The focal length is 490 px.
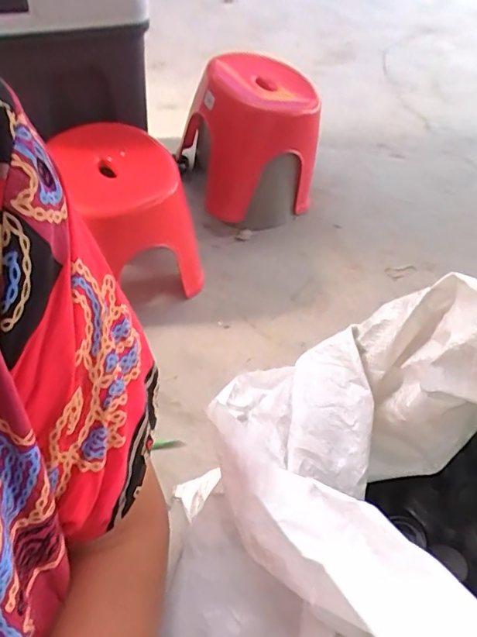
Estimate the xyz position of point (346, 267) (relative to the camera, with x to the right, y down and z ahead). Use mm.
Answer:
(269, -126, 1231)

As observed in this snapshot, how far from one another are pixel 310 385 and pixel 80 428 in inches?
6.90

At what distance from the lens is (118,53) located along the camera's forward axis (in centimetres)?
99.1

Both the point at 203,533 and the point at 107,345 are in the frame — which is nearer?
the point at 107,345

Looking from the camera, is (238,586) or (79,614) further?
(238,586)

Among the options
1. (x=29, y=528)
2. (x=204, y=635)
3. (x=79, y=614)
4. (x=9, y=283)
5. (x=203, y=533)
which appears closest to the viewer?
(x=9, y=283)

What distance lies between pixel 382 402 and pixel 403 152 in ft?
4.93

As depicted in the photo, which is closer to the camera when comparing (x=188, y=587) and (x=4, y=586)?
(x=4, y=586)

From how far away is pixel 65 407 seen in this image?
0.23 m

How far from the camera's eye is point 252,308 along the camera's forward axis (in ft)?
3.70

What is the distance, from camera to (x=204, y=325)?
111.4 cm

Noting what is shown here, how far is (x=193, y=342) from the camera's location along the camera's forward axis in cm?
109.8

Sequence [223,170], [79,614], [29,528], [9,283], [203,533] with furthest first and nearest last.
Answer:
[223,170]
[203,533]
[79,614]
[29,528]
[9,283]

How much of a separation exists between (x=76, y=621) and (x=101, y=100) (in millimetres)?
1045

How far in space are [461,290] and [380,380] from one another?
8.3 centimetres

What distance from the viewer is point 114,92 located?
1042 mm

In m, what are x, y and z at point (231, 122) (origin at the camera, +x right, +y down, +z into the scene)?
(-0.015, -0.456, 1.149)

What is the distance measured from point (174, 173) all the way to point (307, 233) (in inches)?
19.07

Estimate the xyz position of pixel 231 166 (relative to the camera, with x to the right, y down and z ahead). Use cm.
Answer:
(-1.8, -37.3, 121.1)

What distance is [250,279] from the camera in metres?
1.20

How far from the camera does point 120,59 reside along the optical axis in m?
1.00

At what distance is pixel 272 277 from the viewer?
120.5 centimetres

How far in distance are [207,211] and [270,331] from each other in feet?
1.23
